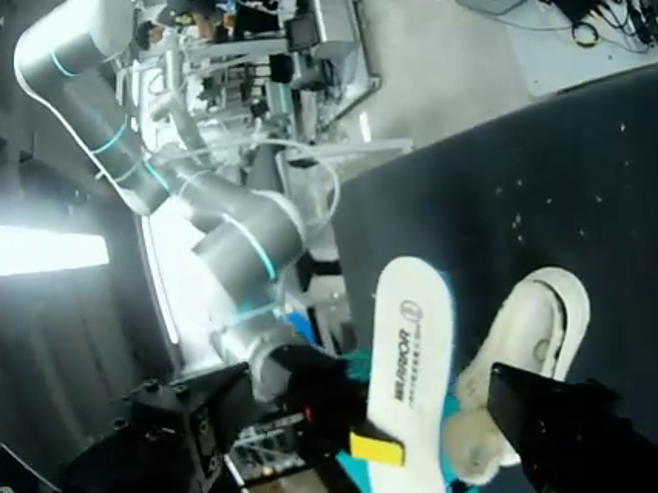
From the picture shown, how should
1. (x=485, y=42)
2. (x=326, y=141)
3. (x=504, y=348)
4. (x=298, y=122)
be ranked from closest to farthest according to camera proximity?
(x=504, y=348), (x=485, y=42), (x=326, y=141), (x=298, y=122)

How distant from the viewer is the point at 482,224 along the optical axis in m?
0.338

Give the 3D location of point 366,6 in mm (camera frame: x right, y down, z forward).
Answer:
(181, -1482, 1615)

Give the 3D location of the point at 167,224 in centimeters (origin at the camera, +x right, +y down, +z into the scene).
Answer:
(-267.0, -36.6, 491.6)

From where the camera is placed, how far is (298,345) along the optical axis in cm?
34.6

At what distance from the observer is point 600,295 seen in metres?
0.208

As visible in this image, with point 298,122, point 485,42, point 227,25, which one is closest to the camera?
point 485,42

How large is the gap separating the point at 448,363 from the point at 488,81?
1216 millimetres

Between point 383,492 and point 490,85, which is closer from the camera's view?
point 383,492

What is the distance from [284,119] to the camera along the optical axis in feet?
10.472

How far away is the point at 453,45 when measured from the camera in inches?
43.87

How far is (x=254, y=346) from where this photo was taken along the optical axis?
34.6 centimetres

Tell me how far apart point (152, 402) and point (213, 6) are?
97.00 inches

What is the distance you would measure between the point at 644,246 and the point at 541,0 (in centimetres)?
89.6

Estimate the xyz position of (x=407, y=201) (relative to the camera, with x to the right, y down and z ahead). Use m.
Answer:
(0.116, -0.068, 0.477)

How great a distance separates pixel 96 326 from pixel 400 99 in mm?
4517

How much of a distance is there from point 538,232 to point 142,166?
0.655 m

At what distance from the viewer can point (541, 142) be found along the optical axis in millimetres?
240

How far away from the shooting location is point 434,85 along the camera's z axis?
130.6 centimetres

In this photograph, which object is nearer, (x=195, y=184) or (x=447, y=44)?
(x=195, y=184)

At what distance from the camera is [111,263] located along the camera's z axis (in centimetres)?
431.3

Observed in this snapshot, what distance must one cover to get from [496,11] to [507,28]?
0.076 meters

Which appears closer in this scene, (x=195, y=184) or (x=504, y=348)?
(x=504, y=348)
